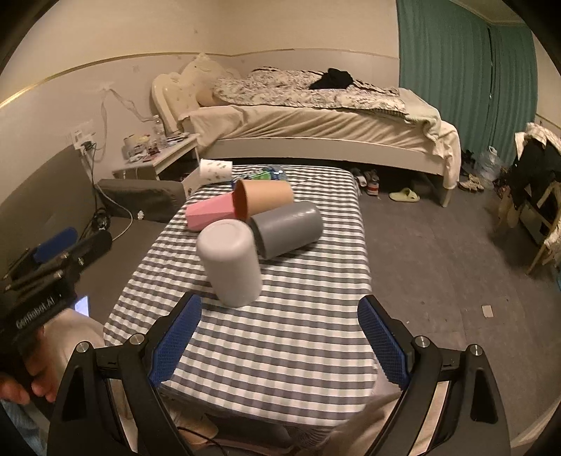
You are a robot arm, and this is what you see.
Give a pixel on a white patterned cup, and its distance along the optical axis in inches. x=216, y=172, 19.9 inches
Which is nearer in depth, pixel x=228, y=93 or pixel x=354, y=290? Pixel x=354, y=290, it seems.
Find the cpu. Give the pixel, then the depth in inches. The camera can't see the cpu from here.
So how far is pixel x=234, y=383 from the checked table near x=298, y=316? They're about 4.7 inches apart.
Less than 27 inches between the lens and the grey cup near x=286, y=230? Yes
